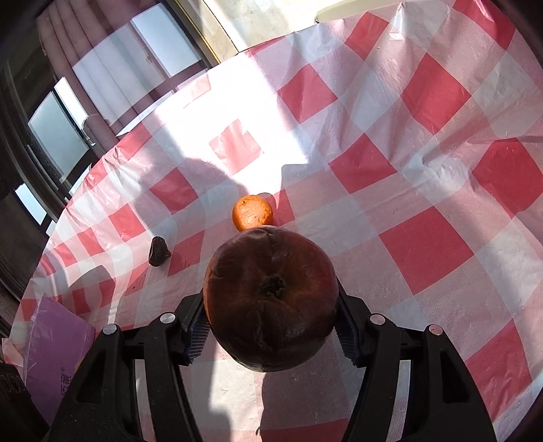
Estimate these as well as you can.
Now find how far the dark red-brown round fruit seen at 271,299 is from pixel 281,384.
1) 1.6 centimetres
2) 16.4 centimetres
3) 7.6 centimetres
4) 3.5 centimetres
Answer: 3) 7.6 centimetres
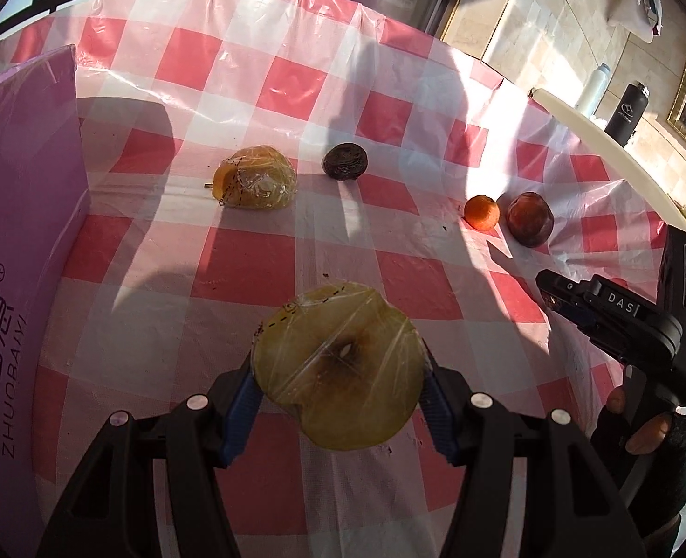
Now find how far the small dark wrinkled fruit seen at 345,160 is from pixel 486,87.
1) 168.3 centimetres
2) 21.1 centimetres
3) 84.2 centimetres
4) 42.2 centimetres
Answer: 2) 21.1 centimetres
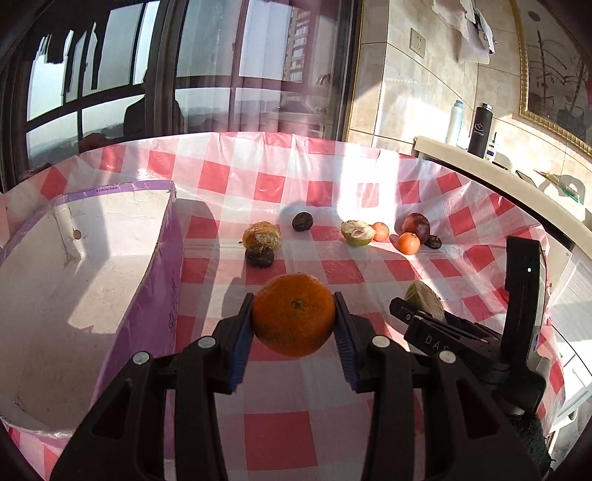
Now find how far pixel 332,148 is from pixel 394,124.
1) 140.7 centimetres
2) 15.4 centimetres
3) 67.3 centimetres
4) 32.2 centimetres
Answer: 4) 32.2 centimetres
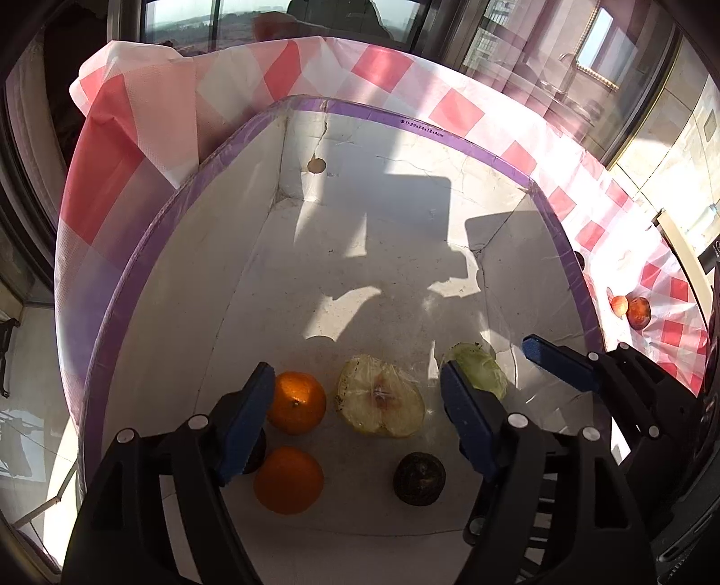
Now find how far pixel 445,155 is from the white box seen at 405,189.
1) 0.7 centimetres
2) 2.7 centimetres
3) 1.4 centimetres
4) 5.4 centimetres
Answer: 4) 5.4 centimetres
